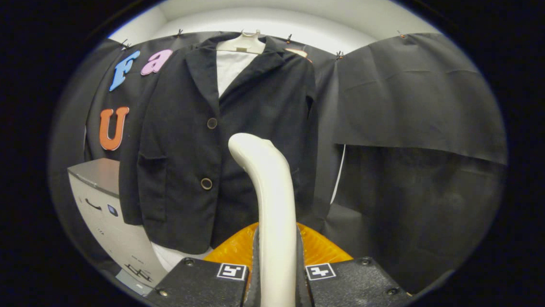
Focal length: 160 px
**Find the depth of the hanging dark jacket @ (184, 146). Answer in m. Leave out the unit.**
0.263

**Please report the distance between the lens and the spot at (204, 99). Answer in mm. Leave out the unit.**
268

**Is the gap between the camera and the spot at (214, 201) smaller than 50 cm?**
Yes.

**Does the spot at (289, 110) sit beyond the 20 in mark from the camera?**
No.

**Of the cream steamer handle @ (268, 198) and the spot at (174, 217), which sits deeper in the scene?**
spot at (174, 217)

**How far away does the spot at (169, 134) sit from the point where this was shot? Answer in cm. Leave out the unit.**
25.5

